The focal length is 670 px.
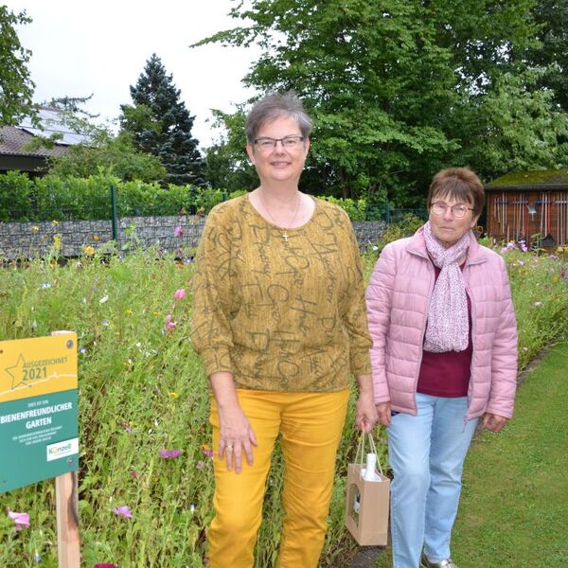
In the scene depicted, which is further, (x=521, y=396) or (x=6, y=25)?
(x=6, y=25)

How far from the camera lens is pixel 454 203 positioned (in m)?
3.03

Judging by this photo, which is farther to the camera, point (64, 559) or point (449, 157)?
point (449, 157)

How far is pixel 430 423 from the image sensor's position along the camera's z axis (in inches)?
122

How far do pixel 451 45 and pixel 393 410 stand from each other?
1039 inches

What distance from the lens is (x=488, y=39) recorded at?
28.4 m

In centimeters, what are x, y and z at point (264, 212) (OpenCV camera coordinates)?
(-7, -27, 253)

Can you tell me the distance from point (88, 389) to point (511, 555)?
2677 millimetres

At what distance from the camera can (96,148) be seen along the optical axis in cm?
2764

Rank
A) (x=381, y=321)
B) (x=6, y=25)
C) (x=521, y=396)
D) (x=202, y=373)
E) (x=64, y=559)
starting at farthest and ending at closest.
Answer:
(x=6, y=25) → (x=521, y=396) → (x=202, y=373) → (x=381, y=321) → (x=64, y=559)

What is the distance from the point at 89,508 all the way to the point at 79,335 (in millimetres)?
1281

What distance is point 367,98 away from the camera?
2497 centimetres

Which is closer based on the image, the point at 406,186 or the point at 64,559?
the point at 64,559

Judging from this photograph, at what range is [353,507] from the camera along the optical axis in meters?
3.13

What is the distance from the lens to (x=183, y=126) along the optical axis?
48.6 metres

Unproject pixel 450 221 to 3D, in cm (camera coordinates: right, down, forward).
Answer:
(75, -29, 303)

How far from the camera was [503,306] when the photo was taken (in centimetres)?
313

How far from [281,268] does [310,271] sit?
0.37 ft

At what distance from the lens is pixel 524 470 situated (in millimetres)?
5164

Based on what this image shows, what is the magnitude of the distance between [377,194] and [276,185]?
2375cm

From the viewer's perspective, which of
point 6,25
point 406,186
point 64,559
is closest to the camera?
point 64,559

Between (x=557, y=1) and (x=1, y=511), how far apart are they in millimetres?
34544

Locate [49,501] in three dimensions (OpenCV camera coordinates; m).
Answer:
(-1.11, 1.03, 3.16)
